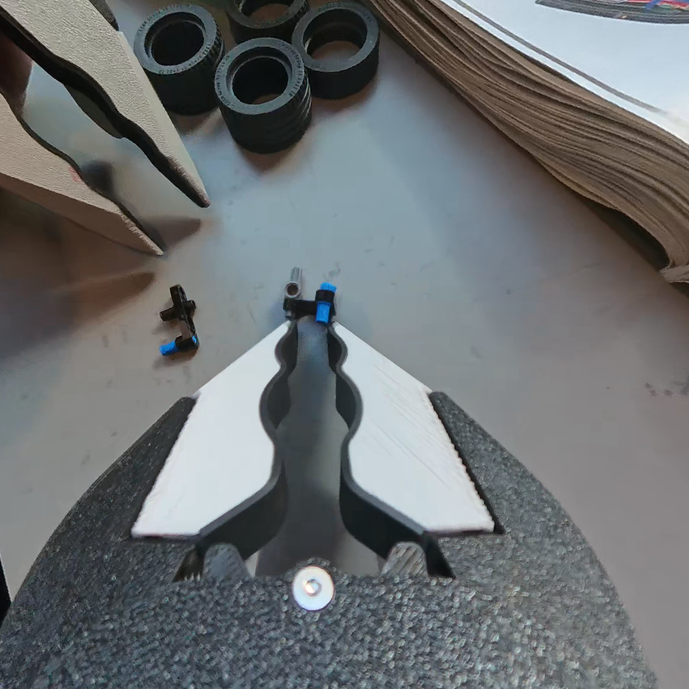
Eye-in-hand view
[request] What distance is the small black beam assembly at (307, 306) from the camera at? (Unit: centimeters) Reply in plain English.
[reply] From where the picture was taken, the small black beam assembly at (307, 306) is about 15.2 cm away.
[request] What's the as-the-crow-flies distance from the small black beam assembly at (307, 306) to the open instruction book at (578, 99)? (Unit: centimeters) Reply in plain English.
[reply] Taking depth into account, the small black beam assembly at (307, 306) and the open instruction book at (578, 99) are 12.4 cm apart.
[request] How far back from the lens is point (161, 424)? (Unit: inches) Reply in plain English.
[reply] The depth of point (161, 424) is 3.2 in.
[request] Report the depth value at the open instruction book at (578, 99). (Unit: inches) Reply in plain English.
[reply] The range from the camera to the open instruction book at (578, 99) is 5.5 in.
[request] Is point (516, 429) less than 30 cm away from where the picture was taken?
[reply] Yep.
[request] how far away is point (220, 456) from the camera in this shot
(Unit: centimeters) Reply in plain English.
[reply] The z-distance from the camera to point (220, 456) is 7.4 cm.
